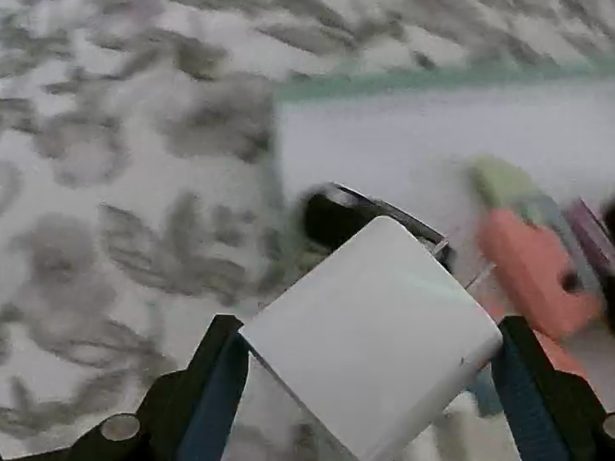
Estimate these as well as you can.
The white square charger block measures 41 mm across.
